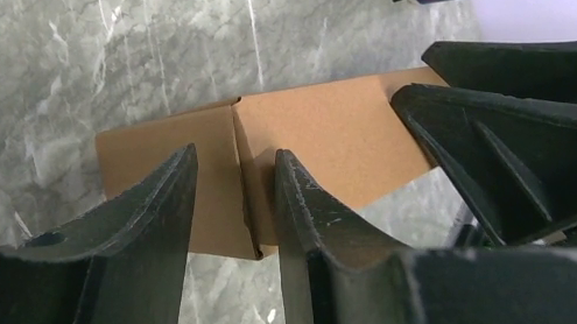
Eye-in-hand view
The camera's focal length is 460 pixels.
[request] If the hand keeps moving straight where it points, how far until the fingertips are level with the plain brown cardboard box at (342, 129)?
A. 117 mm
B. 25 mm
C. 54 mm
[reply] B.
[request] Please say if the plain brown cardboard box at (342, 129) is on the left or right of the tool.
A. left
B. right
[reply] B.
